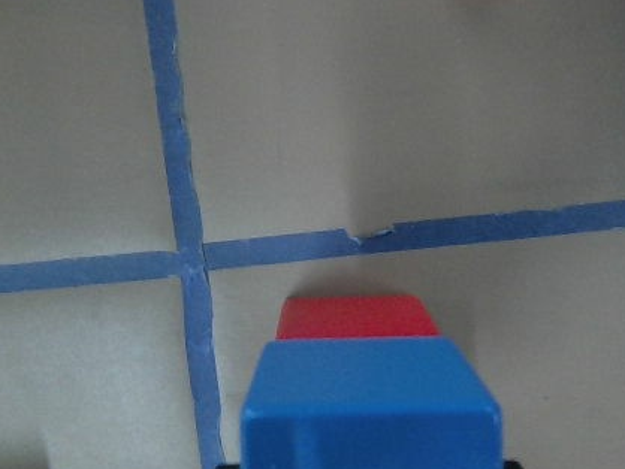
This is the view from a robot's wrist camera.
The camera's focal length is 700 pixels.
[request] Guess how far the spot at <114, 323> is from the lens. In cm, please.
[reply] Maybe 24.5 centimetres.
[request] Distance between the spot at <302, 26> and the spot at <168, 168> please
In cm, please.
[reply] About 6.5 centimetres, straight-line.
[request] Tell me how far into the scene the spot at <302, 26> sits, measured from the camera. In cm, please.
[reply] Its depth is about 22.9 centimetres.
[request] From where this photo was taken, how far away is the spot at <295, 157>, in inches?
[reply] Approximately 9.3 inches.
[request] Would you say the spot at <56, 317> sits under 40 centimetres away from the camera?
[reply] yes
